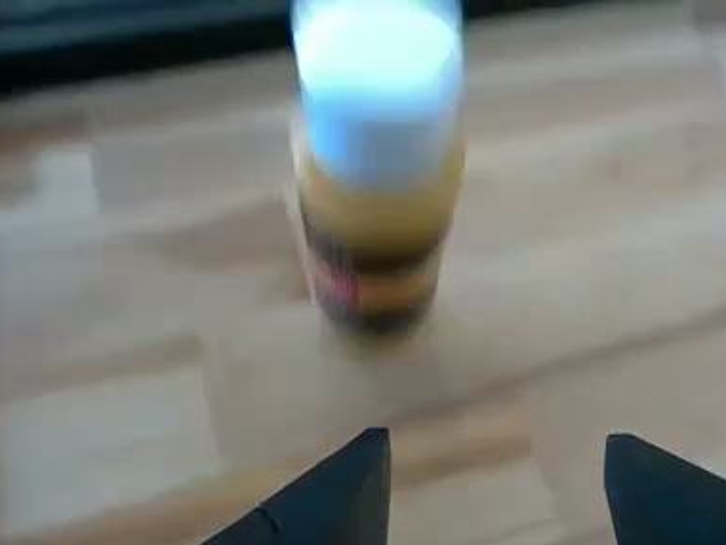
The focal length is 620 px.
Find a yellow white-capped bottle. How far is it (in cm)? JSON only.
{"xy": [376, 46], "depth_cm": 9.6}
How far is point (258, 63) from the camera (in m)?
0.214
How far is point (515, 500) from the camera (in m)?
0.171
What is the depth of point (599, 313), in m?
0.194
